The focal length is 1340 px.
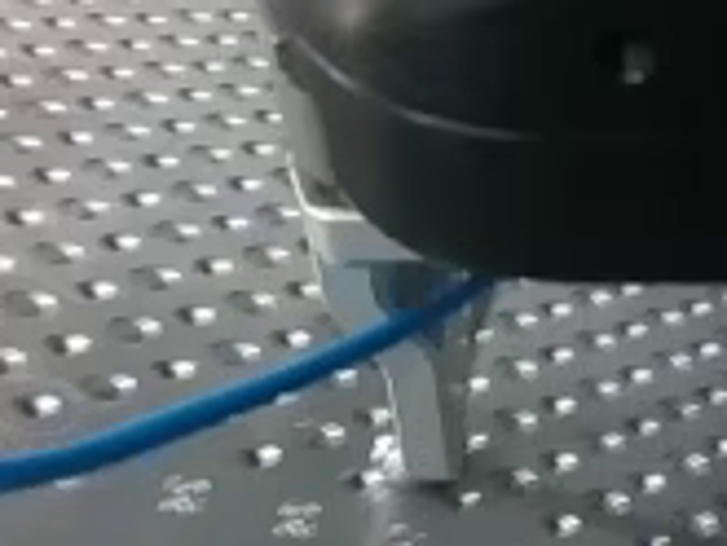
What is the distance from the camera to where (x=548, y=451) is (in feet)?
0.912

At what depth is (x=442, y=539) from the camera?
0.248 meters

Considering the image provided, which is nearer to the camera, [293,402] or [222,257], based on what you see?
[293,402]

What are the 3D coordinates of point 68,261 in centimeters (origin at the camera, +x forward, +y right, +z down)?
(30.0, -6.1, -0.2)

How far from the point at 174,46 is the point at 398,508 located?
0.636 feet

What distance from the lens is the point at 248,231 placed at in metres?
0.323

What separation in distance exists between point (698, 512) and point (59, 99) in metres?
0.189

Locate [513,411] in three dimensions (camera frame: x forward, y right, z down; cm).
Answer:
(28.7, 3.2, 3.0)

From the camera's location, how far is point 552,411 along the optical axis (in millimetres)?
296

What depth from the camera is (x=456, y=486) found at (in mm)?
260

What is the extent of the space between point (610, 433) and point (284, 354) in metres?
0.072

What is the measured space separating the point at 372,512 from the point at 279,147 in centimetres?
13.9

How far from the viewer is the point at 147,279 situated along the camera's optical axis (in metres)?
0.301

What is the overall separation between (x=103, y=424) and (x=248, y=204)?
93mm

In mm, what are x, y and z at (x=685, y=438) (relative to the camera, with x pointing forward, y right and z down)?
(294, 72, 37)

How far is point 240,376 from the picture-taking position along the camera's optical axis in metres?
0.275

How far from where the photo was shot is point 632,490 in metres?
0.273

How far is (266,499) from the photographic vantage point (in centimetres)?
24.7

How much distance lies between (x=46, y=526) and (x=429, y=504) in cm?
6.8
